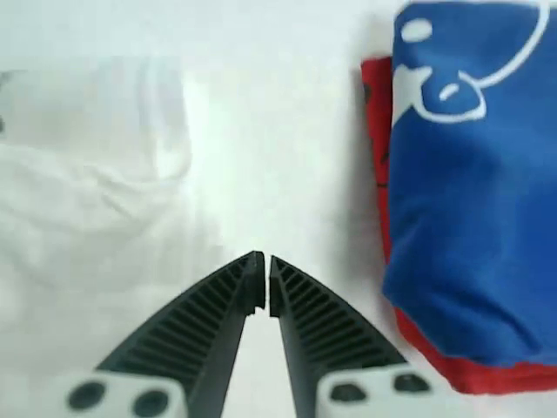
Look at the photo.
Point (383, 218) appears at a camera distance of 17.1 cm.
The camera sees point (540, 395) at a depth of 17.2 cm.
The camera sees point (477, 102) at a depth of 14.6 cm.
